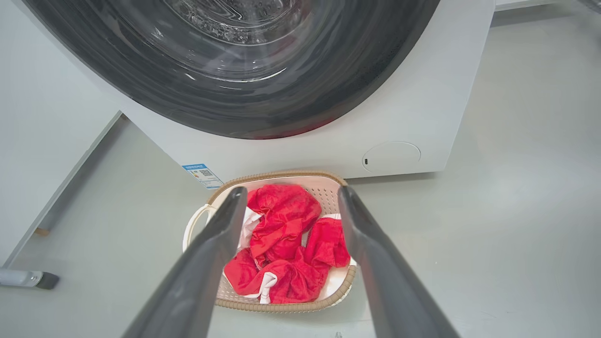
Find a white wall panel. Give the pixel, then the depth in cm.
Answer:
(42, 141), 81.2 cm

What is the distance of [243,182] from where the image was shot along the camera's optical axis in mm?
477

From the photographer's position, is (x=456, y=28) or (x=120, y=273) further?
(x=120, y=273)

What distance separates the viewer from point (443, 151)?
1.530 feet

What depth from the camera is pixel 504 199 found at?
0.465 meters

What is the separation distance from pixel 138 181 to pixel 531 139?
124.2cm

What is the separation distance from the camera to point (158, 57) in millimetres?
350

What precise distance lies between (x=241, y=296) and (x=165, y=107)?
0.359 m

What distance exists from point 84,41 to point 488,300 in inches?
29.67

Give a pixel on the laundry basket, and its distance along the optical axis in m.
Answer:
[300,180], 0.462 m

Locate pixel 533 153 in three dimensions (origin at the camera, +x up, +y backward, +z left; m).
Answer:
(0.074, -0.500, -0.522)

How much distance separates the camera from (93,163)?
1085mm

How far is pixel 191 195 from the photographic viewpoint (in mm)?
765

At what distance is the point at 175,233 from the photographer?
0.684 metres

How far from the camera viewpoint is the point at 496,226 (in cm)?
44.0

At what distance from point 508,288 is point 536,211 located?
17.1 cm

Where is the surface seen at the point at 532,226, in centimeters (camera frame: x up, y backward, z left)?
(-7.6, -41.9, -43.7)

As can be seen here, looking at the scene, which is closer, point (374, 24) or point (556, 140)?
point (374, 24)

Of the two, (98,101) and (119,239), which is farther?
(98,101)
